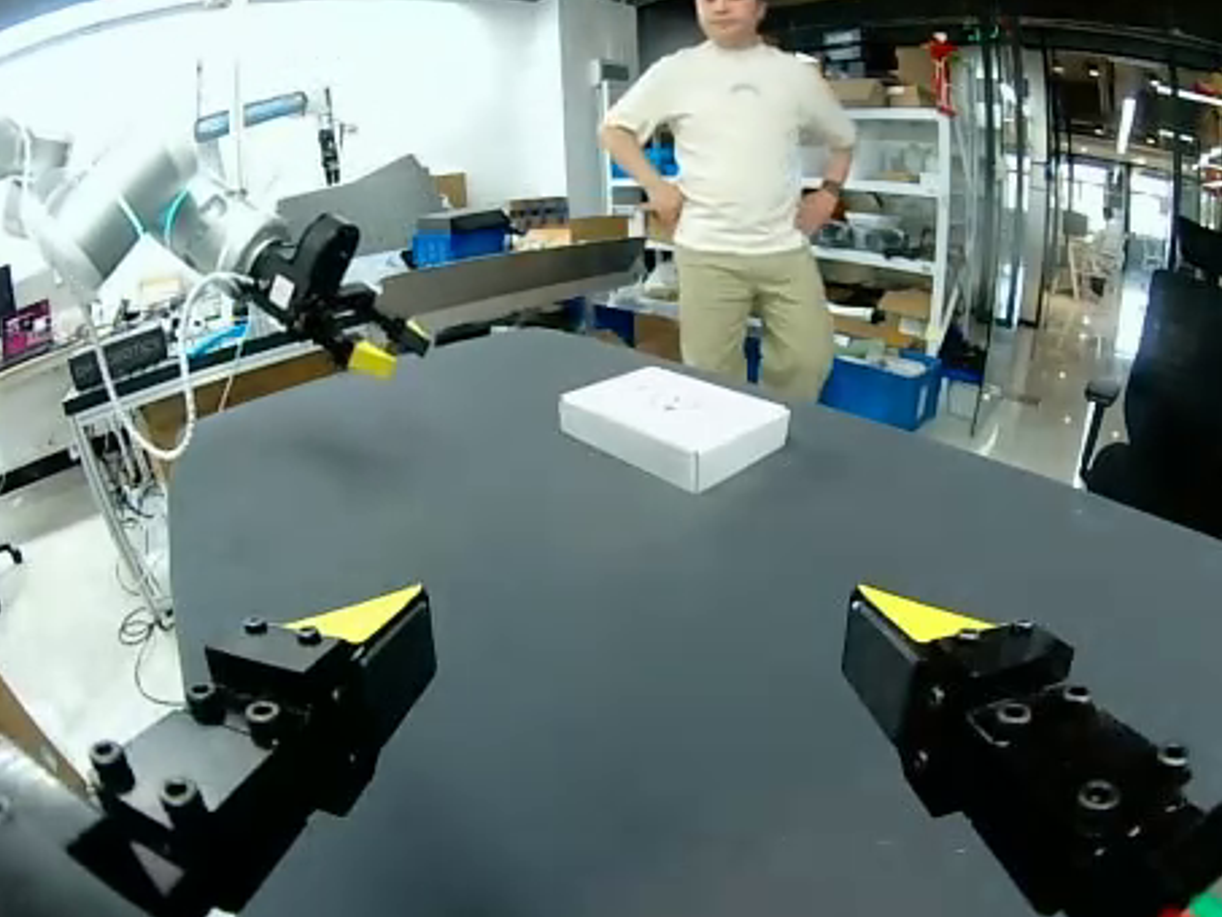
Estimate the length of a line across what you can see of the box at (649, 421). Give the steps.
Actual span ~ 22.8 cm
Endpoints: (561, 393), (765, 458)
Span in pixels = sqrt((765 - 561)**2 + (458 - 393)**2) = 214 px
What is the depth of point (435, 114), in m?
3.26
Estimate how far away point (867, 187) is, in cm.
250.4
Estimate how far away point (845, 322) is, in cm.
275.0
